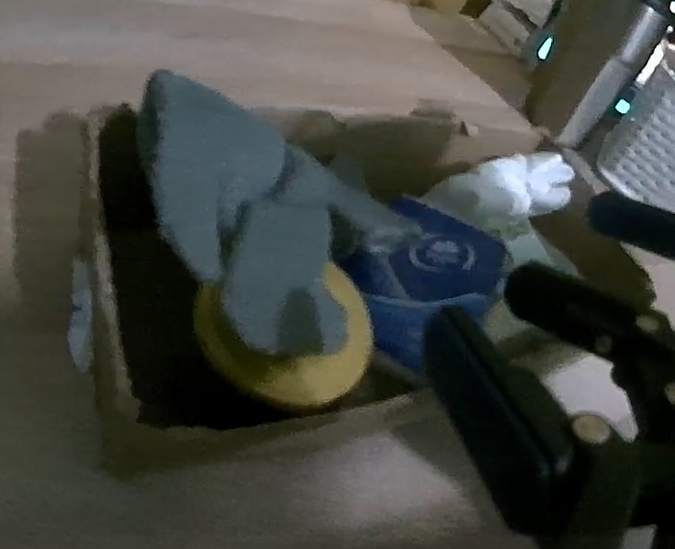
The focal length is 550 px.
(1) Pick the nearer of pixel (x=375, y=297) and pixel (x=202, y=322).
Solution: pixel (x=202, y=322)
(2) how much behind pixel (x=46, y=476) is pixel (x=439, y=176)
Measure in mm. Number only.
Solution: 124
(3) the camera and pixel (x=250, y=130) more than 100 mm apart? Answer yes or no.
Solution: yes
